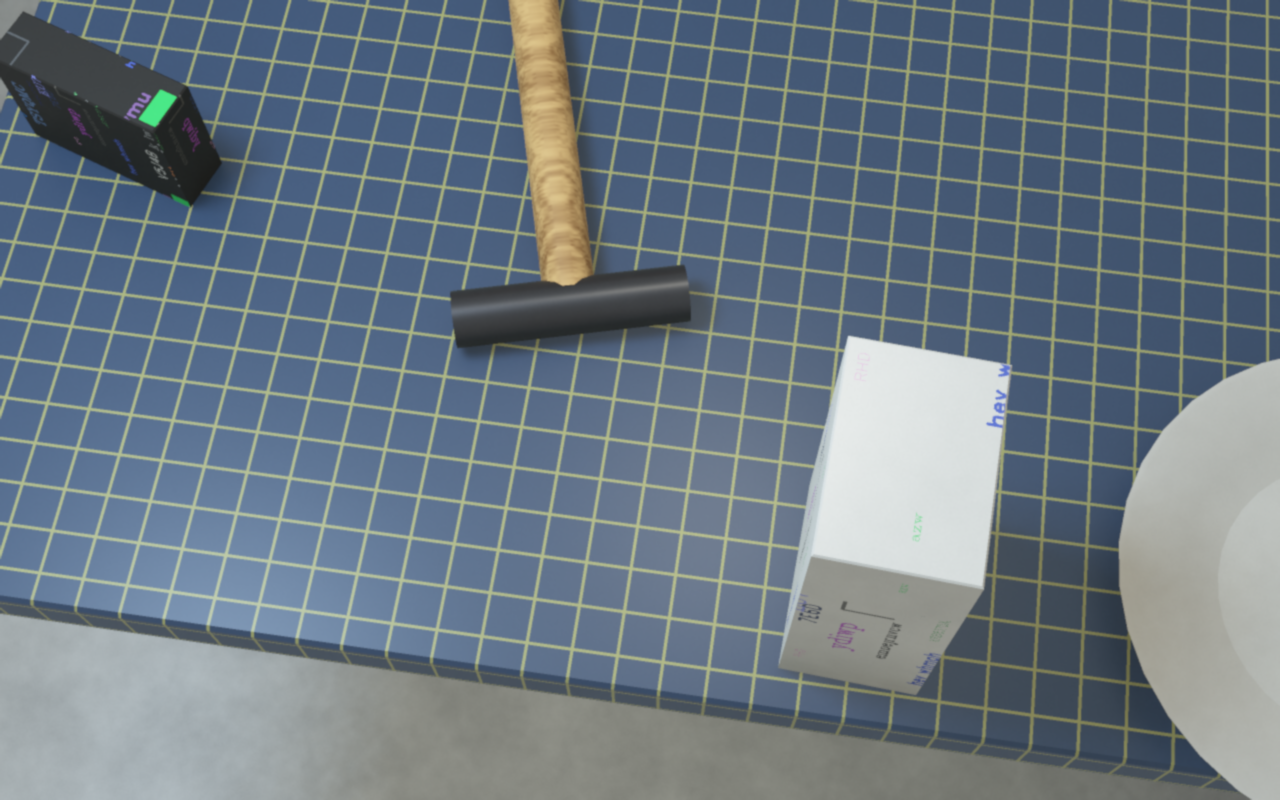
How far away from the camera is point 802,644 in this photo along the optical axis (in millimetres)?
685

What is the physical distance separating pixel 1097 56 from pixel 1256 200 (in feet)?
0.36

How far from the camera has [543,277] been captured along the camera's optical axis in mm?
782

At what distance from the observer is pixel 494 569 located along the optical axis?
745mm

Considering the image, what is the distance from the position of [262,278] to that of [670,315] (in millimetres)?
199

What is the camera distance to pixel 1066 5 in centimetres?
86.4

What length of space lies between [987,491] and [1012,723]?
0.559 feet

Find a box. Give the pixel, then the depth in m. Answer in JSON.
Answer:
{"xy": [896, 515], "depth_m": 0.586}

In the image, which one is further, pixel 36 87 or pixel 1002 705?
pixel 36 87

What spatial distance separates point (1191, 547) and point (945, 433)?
202mm

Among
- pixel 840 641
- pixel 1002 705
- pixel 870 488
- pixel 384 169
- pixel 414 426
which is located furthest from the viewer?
pixel 384 169

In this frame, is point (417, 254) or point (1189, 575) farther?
point (417, 254)

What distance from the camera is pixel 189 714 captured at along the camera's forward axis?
4.624ft

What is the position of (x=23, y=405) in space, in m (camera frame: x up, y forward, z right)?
(-0.003, 0.777, -0.287)

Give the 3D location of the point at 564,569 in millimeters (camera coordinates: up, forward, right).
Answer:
(-76, 745, -34)

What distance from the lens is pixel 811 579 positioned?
0.60 m

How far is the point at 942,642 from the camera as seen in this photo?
2.109ft

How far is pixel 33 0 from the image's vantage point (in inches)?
66.88
